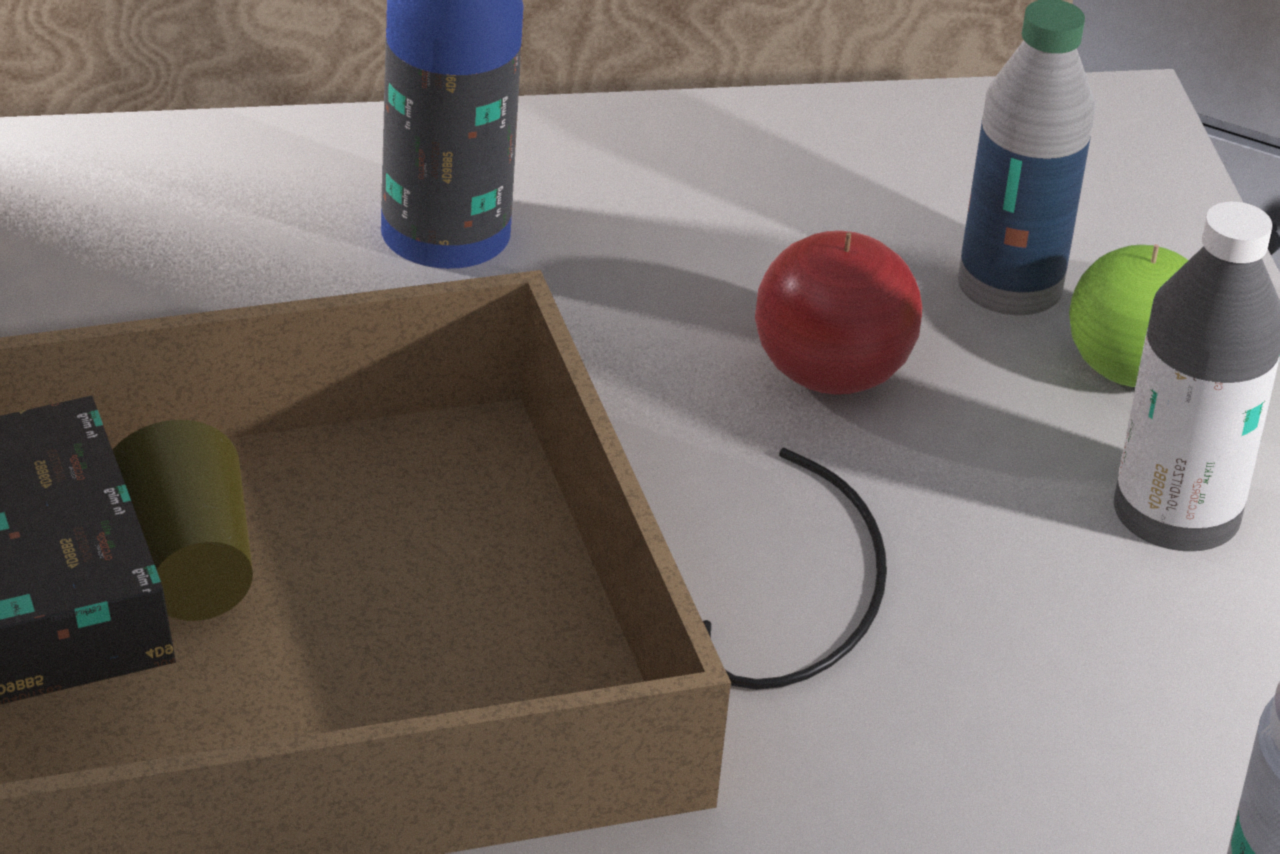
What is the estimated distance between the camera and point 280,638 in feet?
5.32

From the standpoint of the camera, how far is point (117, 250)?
1847 mm

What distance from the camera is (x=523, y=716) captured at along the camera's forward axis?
1.49 metres

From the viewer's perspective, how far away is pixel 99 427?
159.4 centimetres

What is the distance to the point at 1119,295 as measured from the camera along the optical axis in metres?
1.77

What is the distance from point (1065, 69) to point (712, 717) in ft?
1.43

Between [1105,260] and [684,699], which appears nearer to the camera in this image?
[684,699]

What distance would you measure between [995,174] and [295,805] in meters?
0.54

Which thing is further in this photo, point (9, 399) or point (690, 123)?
point (690, 123)

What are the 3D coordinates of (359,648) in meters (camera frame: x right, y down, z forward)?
(-0.128, 0.101, 1.620)

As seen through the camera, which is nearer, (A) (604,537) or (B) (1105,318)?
(A) (604,537)

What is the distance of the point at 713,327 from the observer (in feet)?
6.00

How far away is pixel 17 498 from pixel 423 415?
0.869 ft

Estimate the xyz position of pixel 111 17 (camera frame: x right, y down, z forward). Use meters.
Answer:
(-0.319, -0.247, 2.152)

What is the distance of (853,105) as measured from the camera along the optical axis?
1999 millimetres

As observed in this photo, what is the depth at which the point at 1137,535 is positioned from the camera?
1.72 meters

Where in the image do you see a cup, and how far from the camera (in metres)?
[190, 514], 1.594 metres
